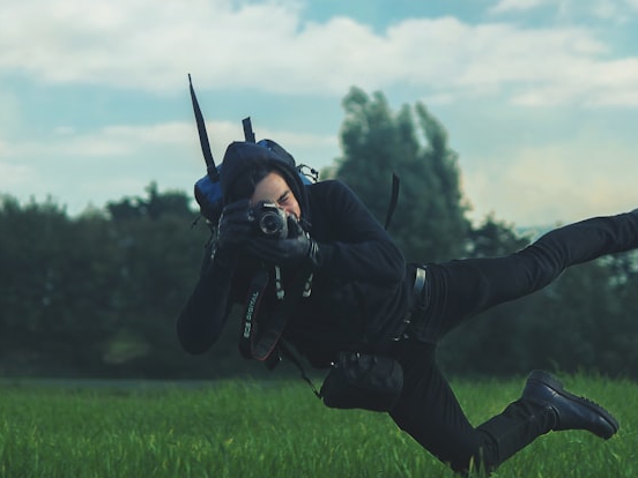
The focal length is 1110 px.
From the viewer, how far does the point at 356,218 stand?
516 cm

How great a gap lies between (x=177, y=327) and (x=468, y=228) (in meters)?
21.0

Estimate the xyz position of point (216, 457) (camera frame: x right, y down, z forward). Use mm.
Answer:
(-654, 1401, 7055)

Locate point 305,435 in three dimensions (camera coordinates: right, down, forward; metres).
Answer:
(-0.10, 1.51, 8.47)

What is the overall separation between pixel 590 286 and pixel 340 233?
19797 mm

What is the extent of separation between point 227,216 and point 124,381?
19594mm

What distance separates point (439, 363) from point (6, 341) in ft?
31.9

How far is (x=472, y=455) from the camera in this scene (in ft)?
19.3

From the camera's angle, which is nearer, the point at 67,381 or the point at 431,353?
the point at 431,353

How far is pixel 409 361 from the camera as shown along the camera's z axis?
18.1 ft

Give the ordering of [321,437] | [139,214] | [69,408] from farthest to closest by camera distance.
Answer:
[139,214] → [69,408] → [321,437]

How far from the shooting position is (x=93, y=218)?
85.2 feet

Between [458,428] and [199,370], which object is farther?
[199,370]

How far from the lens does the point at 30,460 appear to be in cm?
688

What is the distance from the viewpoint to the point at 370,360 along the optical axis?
5.22 m

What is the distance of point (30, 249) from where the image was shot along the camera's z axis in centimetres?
2529

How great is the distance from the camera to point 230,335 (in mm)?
22821

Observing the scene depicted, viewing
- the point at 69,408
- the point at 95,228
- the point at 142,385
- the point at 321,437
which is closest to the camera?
the point at 321,437

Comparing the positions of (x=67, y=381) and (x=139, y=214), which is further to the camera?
(x=139, y=214)

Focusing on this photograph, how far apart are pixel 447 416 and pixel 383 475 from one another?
871 millimetres

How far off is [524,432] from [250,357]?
1940mm

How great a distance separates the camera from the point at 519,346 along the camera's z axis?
24.4 metres

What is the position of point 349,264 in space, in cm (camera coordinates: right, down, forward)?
(14, 12, 491)
